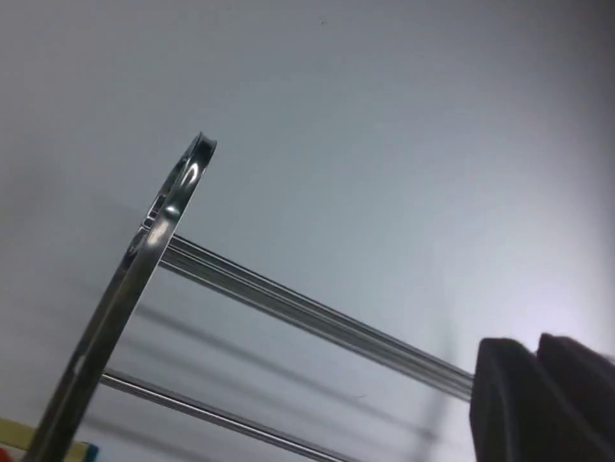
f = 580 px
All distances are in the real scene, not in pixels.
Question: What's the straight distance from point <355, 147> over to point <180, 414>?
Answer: 47.1 centimeters

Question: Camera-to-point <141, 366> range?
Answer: 76.7 centimeters

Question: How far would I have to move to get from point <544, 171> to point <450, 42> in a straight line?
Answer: 29.2 centimeters

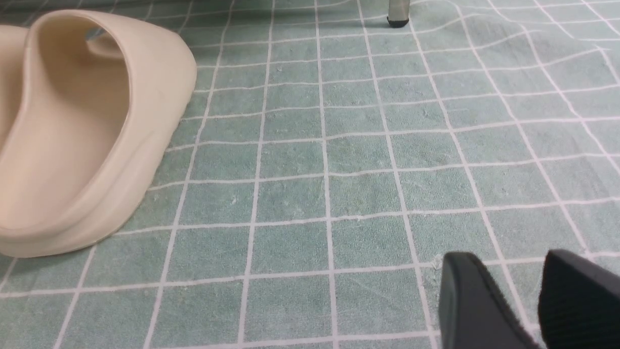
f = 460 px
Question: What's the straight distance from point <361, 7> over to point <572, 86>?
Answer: 25.1 centimeters

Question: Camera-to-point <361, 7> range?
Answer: 53.4 centimeters

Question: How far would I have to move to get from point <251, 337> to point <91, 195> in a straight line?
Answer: 12.8 centimeters

